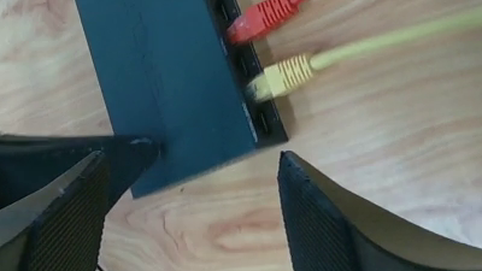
The small black adapter located at (158, 11) and the red plug located at (270, 12) differ in depth, and the closer of them is the red plug.
To fit around the red plug located at (270, 12), the fingers should spread 0.6 inches.
From the red plug located at (270, 12) to the small black adapter located at (158, 11) it is 2.5 inches.
